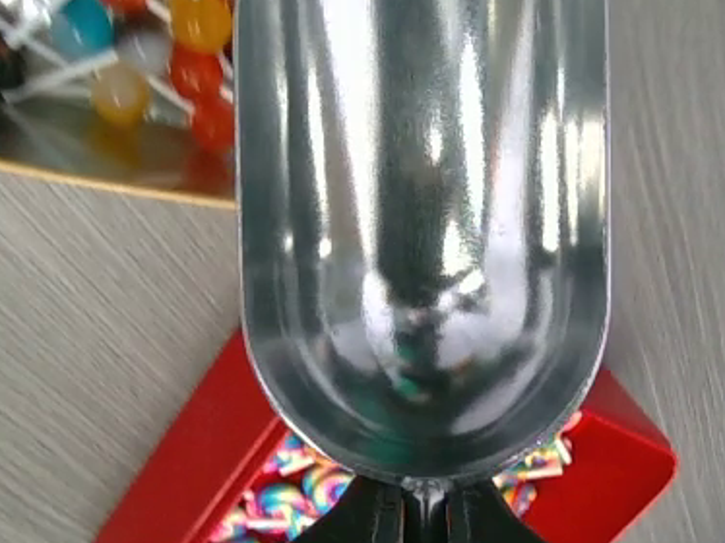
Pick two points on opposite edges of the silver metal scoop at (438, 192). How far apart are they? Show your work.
Actual span ≈ 5.7 cm
Opposite edges: (242, 196), (606, 190)
Apparent span = √((606 - 242)² + (196 - 190)²) = 364 px
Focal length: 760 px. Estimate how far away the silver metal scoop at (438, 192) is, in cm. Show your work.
Distance = focal length · actual span / apparent span = 760 · 5.7 / 364 = 11.9 cm
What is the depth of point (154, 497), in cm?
27.5
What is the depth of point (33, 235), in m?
0.221
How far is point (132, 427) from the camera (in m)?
0.276
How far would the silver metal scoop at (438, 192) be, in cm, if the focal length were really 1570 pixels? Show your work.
Distance = focal length · actual span / apparent span = 1570 · 5.7 / 364 = 24.6 cm
